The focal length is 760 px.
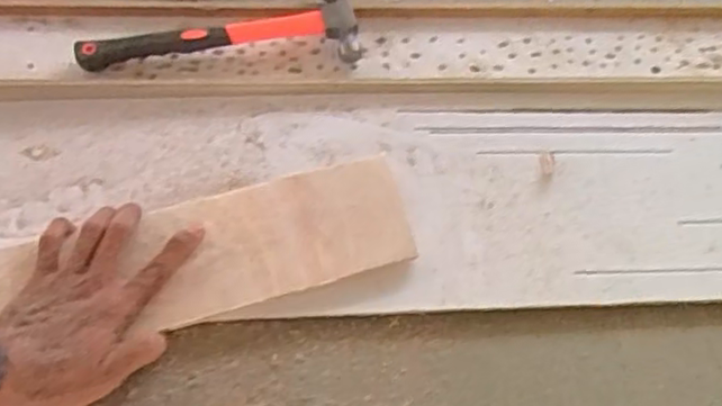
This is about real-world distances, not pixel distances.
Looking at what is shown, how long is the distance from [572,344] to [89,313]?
367 millimetres

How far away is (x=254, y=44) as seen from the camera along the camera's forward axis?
2.424ft

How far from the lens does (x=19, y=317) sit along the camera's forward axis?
57.0 centimetres

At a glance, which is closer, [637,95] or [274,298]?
[274,298]

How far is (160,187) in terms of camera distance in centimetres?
66.3

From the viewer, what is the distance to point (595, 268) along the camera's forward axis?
63.1cm

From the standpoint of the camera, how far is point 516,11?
764mm

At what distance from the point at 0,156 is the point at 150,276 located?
201 millimetres

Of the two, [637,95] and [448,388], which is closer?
[448,388]

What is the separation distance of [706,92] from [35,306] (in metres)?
0.621

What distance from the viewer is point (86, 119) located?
70.2 cm

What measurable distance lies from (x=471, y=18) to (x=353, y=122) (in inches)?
7.03

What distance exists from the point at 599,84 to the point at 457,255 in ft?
0.780

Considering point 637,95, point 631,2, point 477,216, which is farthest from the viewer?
point 631,2

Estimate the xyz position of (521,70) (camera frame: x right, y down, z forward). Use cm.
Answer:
(16.0, -13.2, 73.3)

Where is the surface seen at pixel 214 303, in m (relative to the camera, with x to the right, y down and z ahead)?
(-0.112, 0.076, 0.605)

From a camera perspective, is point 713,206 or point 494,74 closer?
point 713,206

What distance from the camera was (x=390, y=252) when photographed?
61.9 centimetres

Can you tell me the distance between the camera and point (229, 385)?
58.8 cm

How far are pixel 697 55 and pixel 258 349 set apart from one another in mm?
514

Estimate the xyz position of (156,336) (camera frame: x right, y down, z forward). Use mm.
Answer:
(-150, 97, 587)

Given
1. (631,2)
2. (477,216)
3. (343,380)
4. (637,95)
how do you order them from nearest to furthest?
(343,380)
(477,216)
(637,95)
(631,2)

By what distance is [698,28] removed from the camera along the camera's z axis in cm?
75.5
